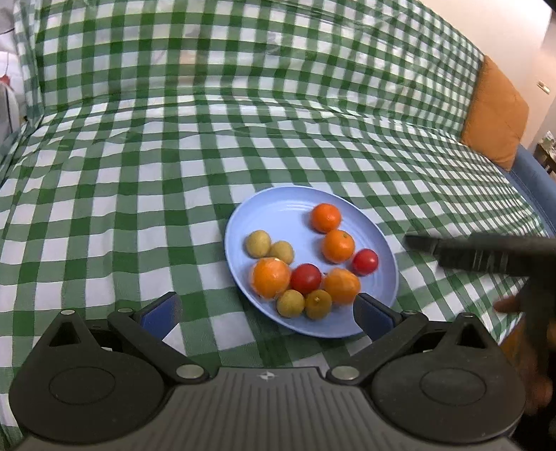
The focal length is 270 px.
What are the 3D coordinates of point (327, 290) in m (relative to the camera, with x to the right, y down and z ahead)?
(0.049, 0.064, 0.252)

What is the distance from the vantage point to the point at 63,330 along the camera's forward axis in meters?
0.065

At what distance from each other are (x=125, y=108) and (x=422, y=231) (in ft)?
1.939

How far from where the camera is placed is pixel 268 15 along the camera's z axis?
44.0 cm

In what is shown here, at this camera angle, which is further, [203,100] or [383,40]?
[383,40]

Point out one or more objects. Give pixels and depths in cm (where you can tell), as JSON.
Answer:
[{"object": "light blue plate", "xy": [287, 214], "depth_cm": 33.1}, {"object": "orange cushion", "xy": [495, 112]}, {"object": "green checked cloth", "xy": [135, 172], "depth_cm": 32.0}]

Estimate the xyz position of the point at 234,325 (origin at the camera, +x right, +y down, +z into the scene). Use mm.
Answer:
(-38, 90, 223)

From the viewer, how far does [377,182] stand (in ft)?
1.480

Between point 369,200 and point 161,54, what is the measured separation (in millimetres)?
493

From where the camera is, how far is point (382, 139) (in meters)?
0.594

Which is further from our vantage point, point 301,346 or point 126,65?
point 126,65

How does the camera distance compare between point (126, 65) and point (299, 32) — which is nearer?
point (126, 65)

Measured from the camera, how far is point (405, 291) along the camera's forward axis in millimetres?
297

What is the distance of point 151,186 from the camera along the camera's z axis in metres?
0.316

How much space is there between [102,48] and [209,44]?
22.6 centimetres

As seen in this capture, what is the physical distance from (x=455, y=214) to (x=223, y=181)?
0.463 meters

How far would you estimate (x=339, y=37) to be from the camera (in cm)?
51.7

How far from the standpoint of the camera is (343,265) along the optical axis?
0.987 ft
